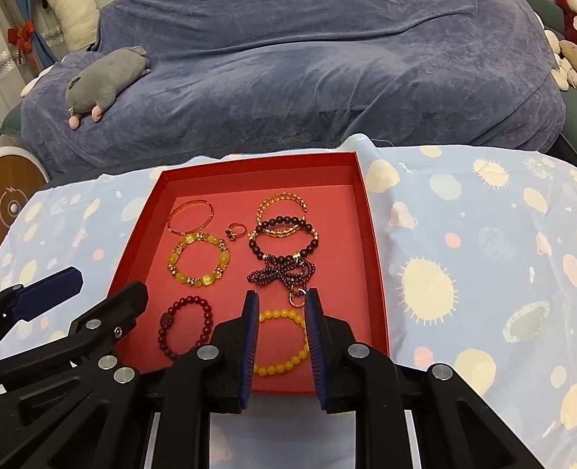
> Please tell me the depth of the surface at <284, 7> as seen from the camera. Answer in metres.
around 0.825m
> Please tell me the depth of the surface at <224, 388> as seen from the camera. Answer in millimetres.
around 67mm
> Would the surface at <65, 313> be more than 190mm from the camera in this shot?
yes
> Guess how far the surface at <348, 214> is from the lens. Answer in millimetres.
around 298mm
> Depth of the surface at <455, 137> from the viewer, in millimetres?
around 723mm
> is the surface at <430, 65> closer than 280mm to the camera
no
